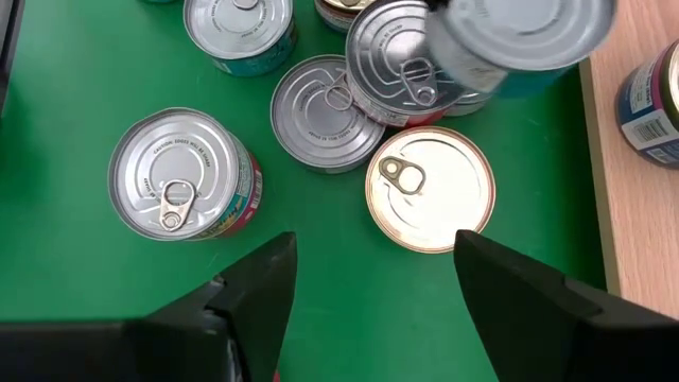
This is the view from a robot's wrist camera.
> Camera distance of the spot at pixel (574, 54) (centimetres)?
15.1cm.
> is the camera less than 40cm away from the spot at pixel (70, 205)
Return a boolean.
True
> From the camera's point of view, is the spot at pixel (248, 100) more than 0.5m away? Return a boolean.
False
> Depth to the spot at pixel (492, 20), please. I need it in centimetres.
15.6cm.
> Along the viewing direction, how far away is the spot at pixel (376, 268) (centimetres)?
26.4cm.
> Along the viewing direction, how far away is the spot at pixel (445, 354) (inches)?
10.0in.
